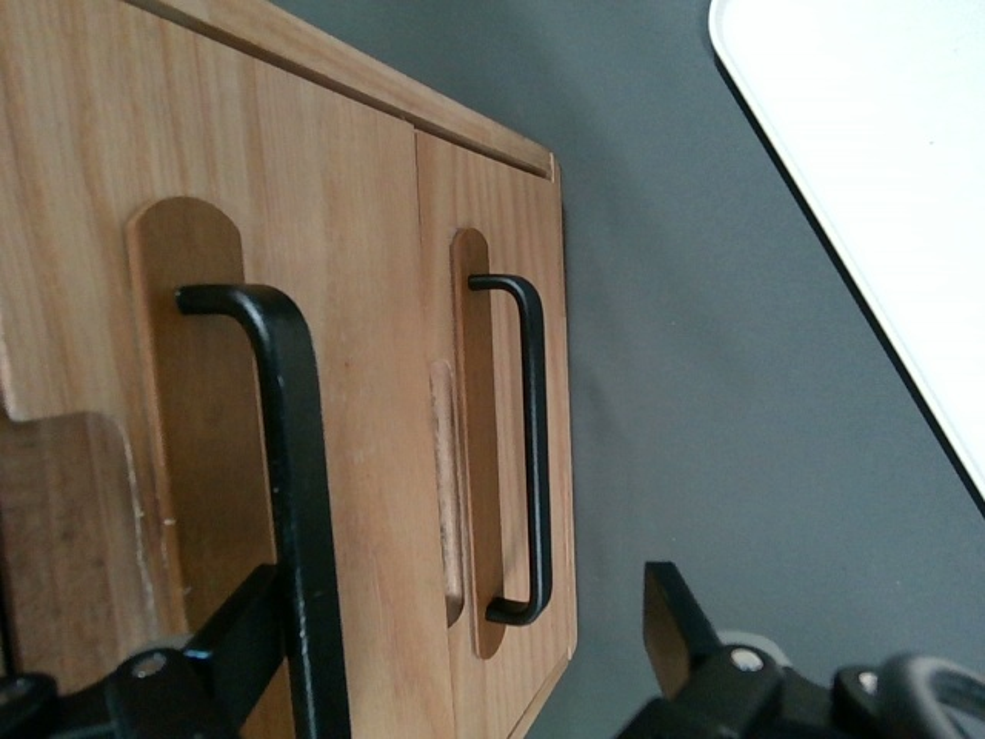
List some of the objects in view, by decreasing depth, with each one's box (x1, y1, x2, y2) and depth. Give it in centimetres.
white board: [710, 0, 985, 493], 30.4 cm
wooden cabinet: [0, 0, 576, 737], 13.5 cm

